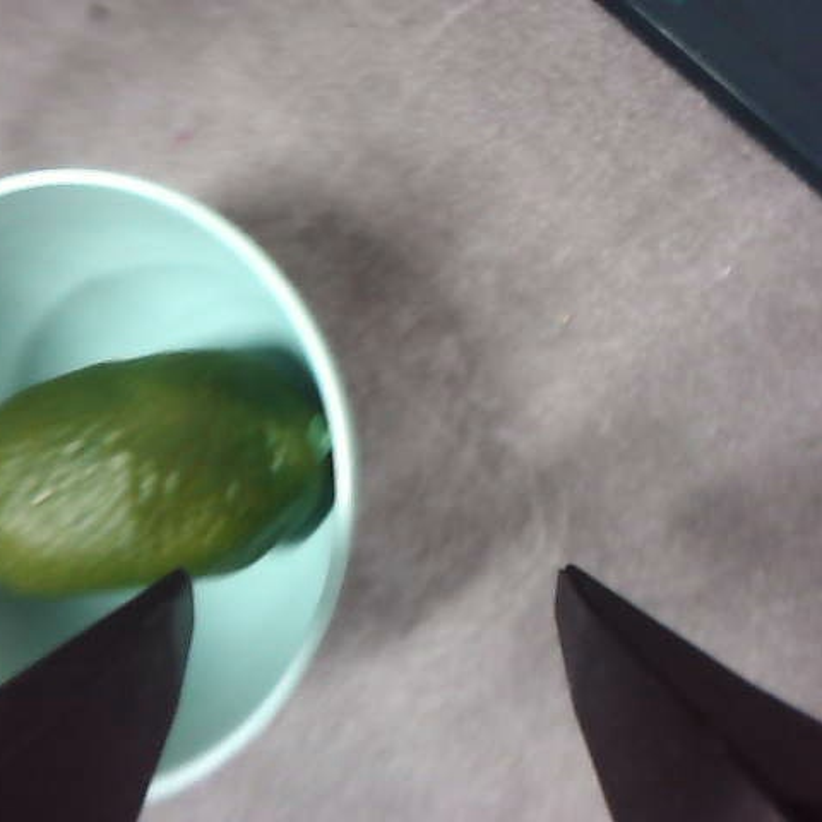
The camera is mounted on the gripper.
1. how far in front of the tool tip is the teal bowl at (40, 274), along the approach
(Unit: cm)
Approximately 7.1 cm
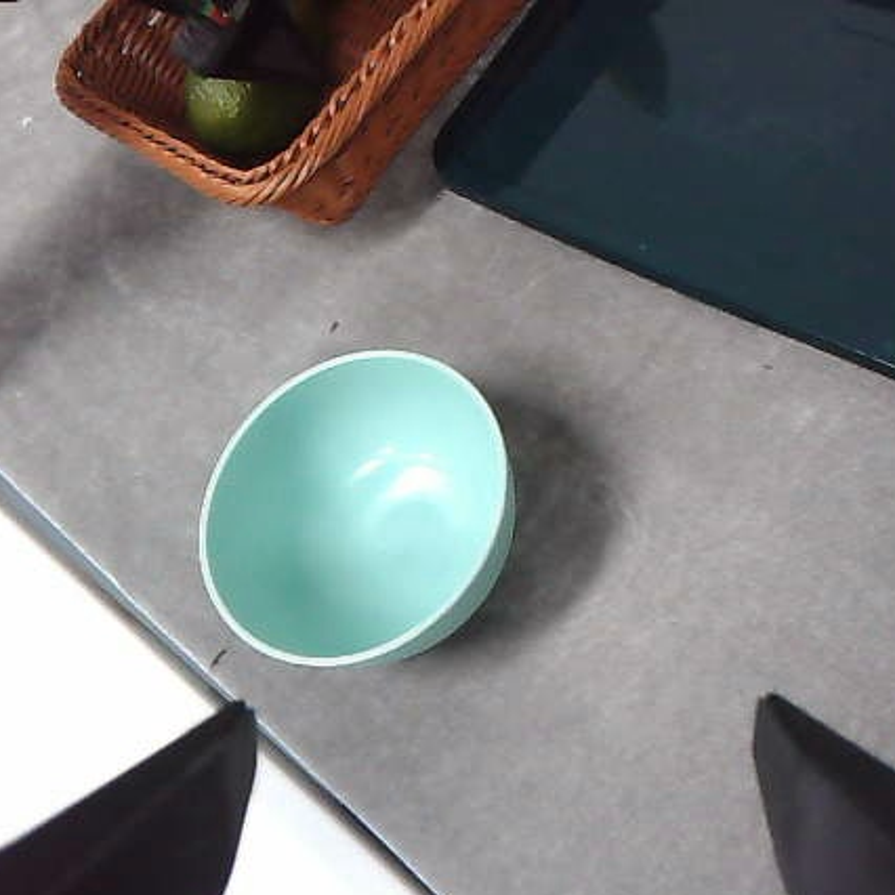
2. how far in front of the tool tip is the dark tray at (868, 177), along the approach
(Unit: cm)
Approximately 28.8 cm
